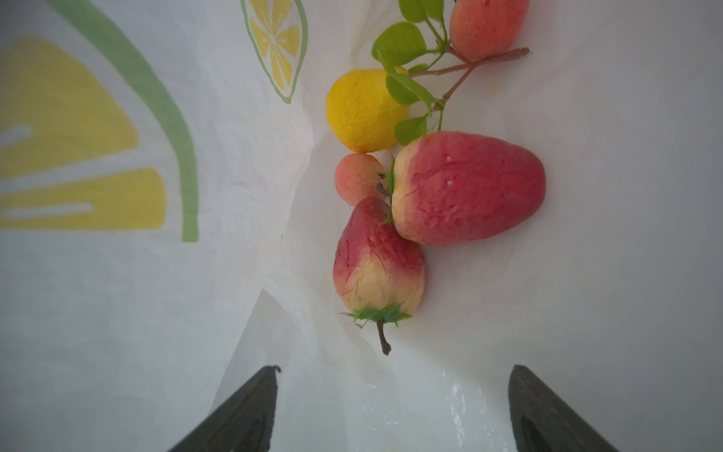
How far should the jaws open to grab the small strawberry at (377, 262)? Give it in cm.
5.3 centimetres
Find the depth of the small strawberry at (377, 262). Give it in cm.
Somewhere near 13.5 centimetres.
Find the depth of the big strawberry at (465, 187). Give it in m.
The depth is 0.110 metres.
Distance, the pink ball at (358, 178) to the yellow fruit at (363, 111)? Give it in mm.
41 millimetres or so.
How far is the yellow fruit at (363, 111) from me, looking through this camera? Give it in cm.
About 16.7 centimetres.
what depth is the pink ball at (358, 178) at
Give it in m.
I'd say 0.181 metres.
